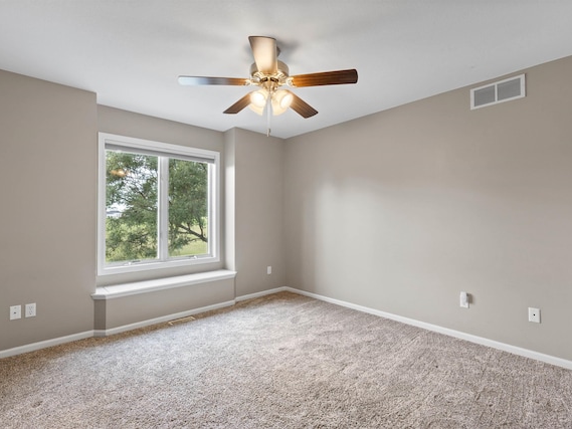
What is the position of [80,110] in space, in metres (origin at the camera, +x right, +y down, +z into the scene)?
(-2.09, -1.07, 3.01)

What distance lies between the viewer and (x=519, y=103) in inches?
103

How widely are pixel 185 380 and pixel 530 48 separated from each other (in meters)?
3.68

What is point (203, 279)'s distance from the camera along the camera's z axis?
3805 mm

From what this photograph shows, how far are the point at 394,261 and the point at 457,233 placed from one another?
770mm

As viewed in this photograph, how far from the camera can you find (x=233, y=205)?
14.1ft

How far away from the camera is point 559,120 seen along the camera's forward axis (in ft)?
7.91

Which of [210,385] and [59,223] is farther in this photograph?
[59,223]

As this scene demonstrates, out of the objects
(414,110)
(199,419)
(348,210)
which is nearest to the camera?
(199,419)

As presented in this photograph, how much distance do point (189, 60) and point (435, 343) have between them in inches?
134

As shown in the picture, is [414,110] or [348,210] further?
[348,210]

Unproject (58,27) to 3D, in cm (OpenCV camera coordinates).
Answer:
(-156, -128, 203)

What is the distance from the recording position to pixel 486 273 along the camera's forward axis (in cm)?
279

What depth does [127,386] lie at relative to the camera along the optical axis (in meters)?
2.16

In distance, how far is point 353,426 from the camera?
1.75m

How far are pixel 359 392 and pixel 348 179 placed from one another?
2.60 meters

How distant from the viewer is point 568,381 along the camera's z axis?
2.18m

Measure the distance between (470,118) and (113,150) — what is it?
3.95m

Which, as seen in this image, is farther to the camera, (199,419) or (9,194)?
(9,194)

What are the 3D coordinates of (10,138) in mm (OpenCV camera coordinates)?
(-2466, -684, 2642)

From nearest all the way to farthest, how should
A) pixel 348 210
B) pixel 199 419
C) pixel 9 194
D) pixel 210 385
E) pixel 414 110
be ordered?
pixel 199 419 → pixel 210 385 → pixel 9 194 → pixel 414 110 → pixel 348 210

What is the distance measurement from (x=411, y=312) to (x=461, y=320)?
1.70 ft

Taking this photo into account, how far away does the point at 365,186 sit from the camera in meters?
3.79
